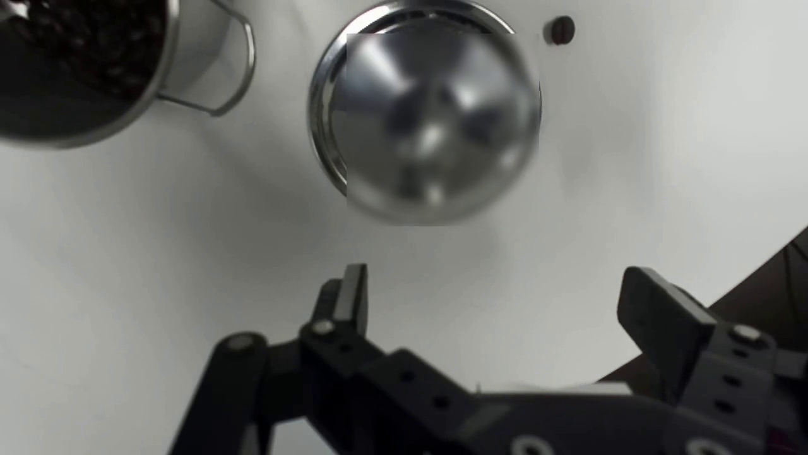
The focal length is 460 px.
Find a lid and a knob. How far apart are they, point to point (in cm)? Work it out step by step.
Lid: at (425, 107), depth: about 19.8 cm
Knob: at (430, 136), depth: about 20.3 cm
Offset across the image: about 1.2 cm
Depth offset = 20.3 - 19.8 = 0.5 cm
Straight-line distance = sqrt(offset across the image^2 + depth offset^2) = sqrt(1.2^2 + 0.5^2) = 1.3 cm
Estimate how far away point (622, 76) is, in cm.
20.3
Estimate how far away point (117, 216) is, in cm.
22.6
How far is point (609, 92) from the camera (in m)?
0.205
